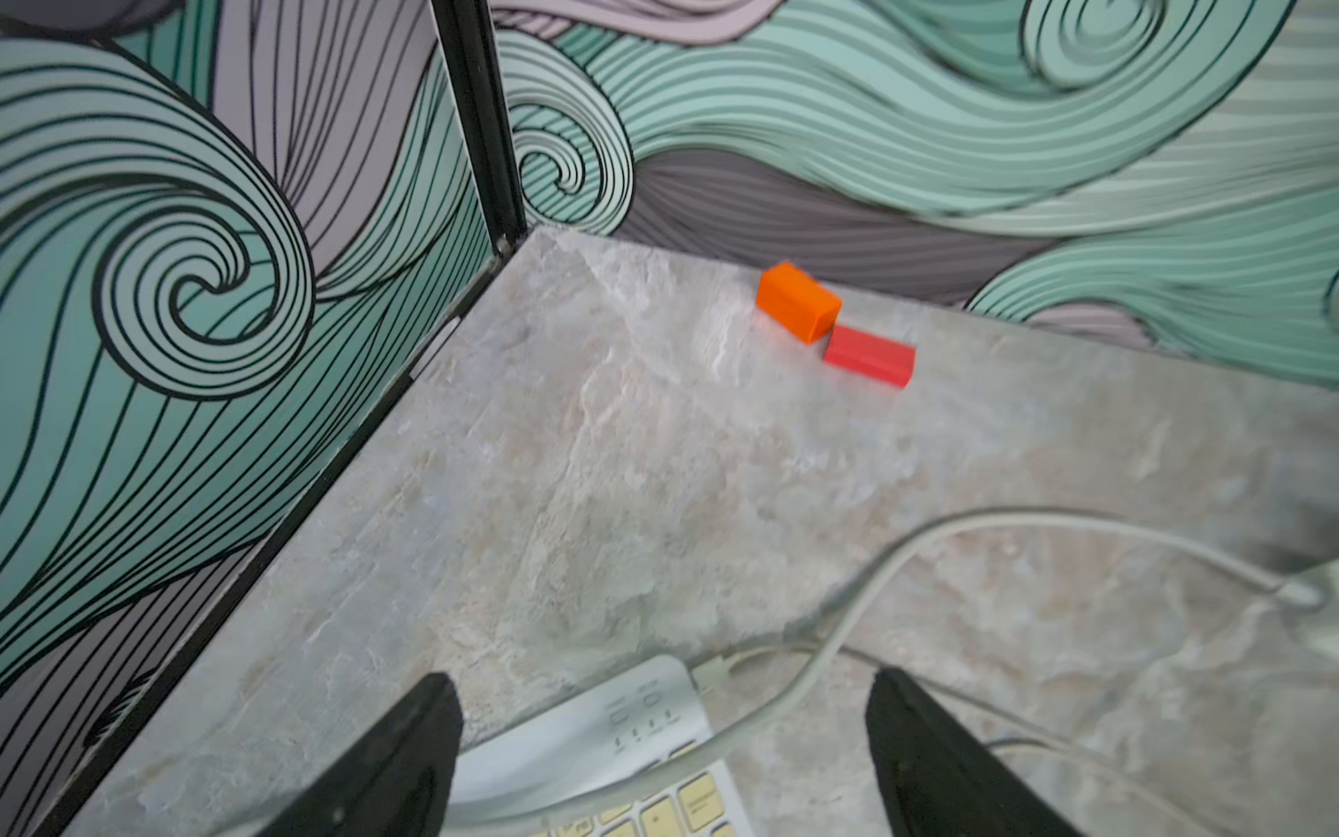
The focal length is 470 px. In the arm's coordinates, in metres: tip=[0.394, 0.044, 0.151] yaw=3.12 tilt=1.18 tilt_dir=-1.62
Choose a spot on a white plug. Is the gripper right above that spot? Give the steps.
White plug: pixel (715, 667)
Going straight down, the gripper lands at: (642, 780)
Offset right in the picture ≈ 0.035 m
Offset up in the picture ≈ 0.043 m
Picture right, in the arm's axes = (cos(yaw), sin(yaw)) = (cos(3.12), sin(3.12)) = (-1.000, 0.022)
Picture up, in the arm's axes = (-sin(yaw), cos(yaw)) = (-0.022, -1.000)
Move = offset right × picture right + offset up × picture up = 0.035 × (-1.000, 0.022) + 0.043 × (-0.022, -1.000) = (-0.036, -0.042) m
New position = tip + move = (0.394, 0.044) + (-0.036, -0.042) = (0.358, 0.002) m
Length of the move = √((-0.036)² + (-0.042)²) = 0.055 m
Lined up (within 0.02 m)? 0.055 ≥ 0.02, so no
